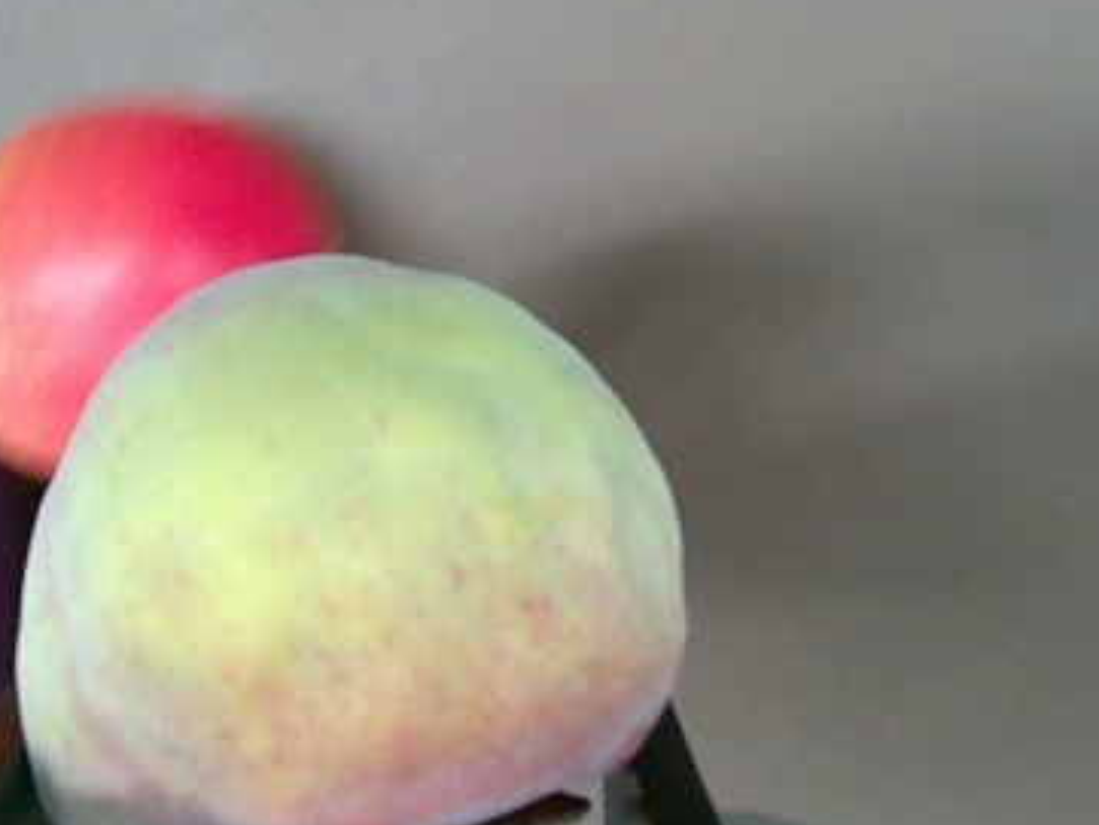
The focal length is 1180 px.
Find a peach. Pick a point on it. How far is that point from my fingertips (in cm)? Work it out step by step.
Where the fingertips would meet: at (347, 735), depth ~ 16.4 cm
Peach: at (351, 576), depth ~ 10.8 cm
Forward = object depth - fingertip depth = 10.8 - 16.4 = -5.6 cm
Right of the fingertips ~ 0.4 cm
Down from the fingertips ~ -3.5 cm
Straight-line distance = sqrt(forward**2 + right**2 + down**2) = sqrt((-5.6)**2 + 0.4**2 + (-3.5)**2) = 6.6 cm
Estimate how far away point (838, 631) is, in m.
0.279
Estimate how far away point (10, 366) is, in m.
0.210
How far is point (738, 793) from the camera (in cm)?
28.8
